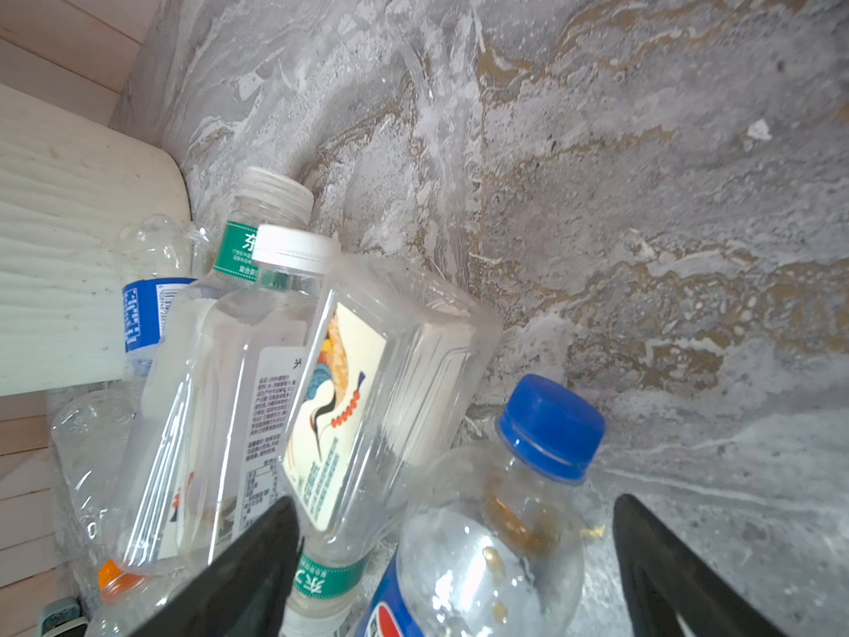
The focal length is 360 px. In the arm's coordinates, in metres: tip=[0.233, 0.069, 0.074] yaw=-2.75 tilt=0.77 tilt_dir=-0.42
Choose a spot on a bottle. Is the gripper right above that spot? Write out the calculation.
Bottle: at (484, 574)
Going straight down, the gripper lands at: (486, 489)
Offset right in the picture ≈ 0.002 m
Offset up in the picture ≈ -0.021 m
Picture right, in the arm's axes = (cos(yaw), sin(yaw)) = (cos(-2.75), sin(-2.75)) = (-0.924, -0.382)
Picture up, in the arm's axes = (-sin(yaw), cos(yaw)) = (0.382, -0.924)
Move = offset right × picture right + offset up × picture up = 0.002 × (-0.924, -0.382) + (-0.021) × (0.382, -0.924) = (-0.010, 0.019) m
New position = tip + move = (0.233, 0.069) + (-0.010, 0.019) = (0.223, 0.088) m
Length of the move = √((-0.010)² + 0.019²) = 0.021 m
Lined up (within 0.02 m)? 0.021 ≥ 0.02, so no
